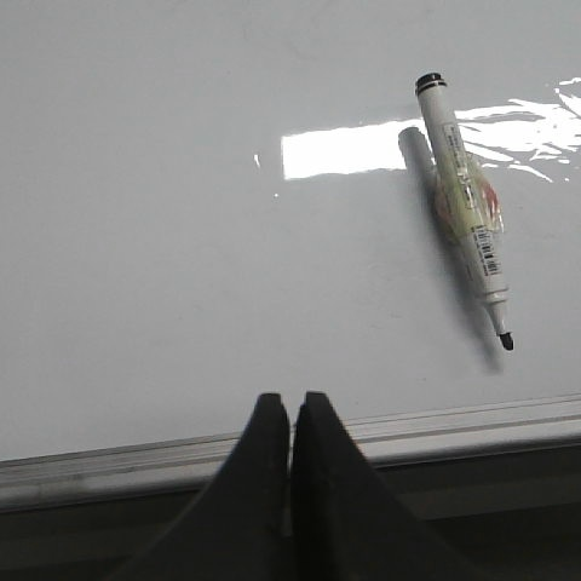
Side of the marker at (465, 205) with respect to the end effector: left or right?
Right.
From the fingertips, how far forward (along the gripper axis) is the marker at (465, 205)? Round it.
18 cm.
